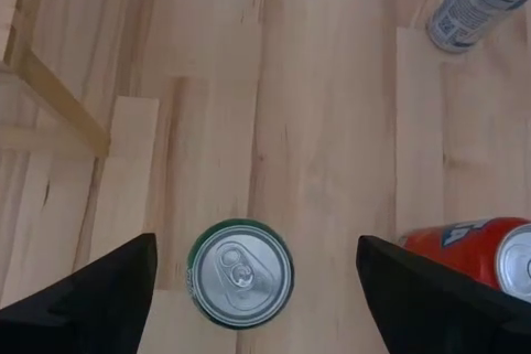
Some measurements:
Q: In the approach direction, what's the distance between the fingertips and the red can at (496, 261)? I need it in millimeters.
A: 85 millimeters
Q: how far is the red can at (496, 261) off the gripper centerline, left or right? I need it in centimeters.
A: 14.4 centimeters to the right
